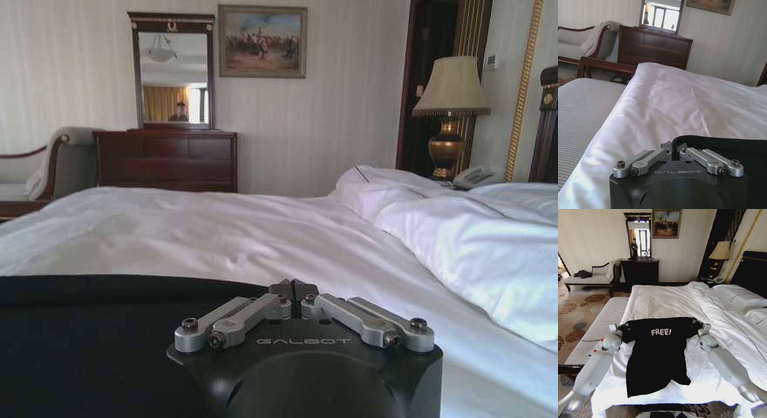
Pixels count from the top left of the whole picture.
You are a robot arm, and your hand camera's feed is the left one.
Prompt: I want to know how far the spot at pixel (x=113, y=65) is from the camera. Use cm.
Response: Somewhere near 305.3 cm.

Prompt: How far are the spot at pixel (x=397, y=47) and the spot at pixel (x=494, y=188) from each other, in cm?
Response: About 229.3 cm apart.

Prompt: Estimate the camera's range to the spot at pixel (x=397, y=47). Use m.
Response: It's 3.168 m away.

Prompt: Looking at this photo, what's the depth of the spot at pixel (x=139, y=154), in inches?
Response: Estimated at 109.8 in.

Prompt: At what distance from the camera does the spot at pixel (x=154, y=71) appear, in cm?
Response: Looks like 304.8 cm.

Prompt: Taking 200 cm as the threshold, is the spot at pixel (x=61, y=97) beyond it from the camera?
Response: yes

